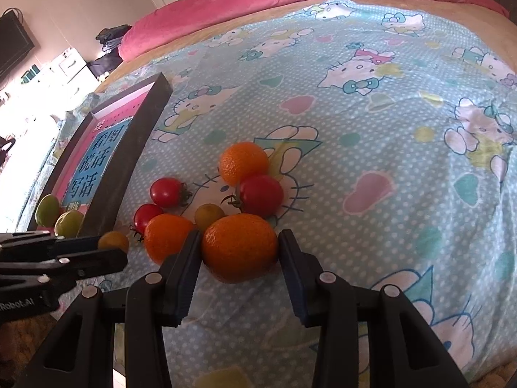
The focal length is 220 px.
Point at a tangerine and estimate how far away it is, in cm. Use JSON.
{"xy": [166, 231], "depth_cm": 14.5}
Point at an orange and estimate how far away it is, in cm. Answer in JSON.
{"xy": [240, 244], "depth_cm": 10.2}
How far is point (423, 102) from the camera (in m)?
0.15
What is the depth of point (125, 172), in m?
0.24
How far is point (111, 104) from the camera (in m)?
0.38
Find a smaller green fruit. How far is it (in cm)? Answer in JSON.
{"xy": [208, 213], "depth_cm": 16.1}
